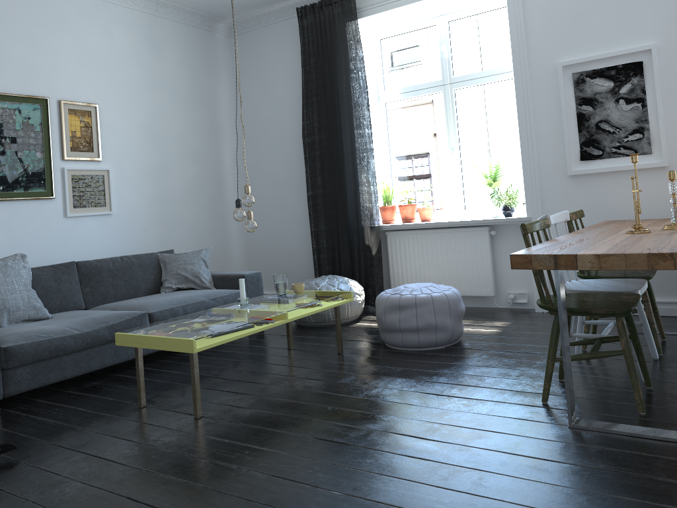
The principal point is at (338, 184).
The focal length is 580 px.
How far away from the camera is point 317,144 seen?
5717 mm

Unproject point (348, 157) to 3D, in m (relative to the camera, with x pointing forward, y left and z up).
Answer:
(5.53, -0.09, 0.25)

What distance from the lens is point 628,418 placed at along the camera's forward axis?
94.9 inches

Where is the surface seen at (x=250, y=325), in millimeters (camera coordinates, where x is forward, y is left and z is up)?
(3147, 477, -763)

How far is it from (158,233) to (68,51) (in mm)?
1784

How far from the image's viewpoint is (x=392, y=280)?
18.0 ft

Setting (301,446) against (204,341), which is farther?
(204,341)

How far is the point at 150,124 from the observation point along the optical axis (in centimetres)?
553

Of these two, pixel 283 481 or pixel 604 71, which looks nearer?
pixel 283 481

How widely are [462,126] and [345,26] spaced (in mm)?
1471

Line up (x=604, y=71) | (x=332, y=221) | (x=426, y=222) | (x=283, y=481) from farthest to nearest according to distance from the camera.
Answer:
(x=332, y=221) → (x=426, y=222) → (x=604, y=71) → (x=283, y=481)

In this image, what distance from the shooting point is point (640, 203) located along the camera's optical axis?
14.1ft

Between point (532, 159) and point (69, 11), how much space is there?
13.3ft

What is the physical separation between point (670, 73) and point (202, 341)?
144 inches

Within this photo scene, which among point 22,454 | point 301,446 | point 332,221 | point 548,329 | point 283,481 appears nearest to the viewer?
point 283,481

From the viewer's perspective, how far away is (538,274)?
268cm

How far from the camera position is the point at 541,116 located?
15.4 ft

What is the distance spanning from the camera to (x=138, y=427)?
276cm

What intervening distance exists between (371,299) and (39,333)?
2.90 meters

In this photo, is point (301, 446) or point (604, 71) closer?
point (301, 446)

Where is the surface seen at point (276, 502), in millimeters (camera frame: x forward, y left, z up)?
(1945, 209, -1061)

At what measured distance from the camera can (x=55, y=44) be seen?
4809 mm

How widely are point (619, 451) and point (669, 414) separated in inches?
18.2
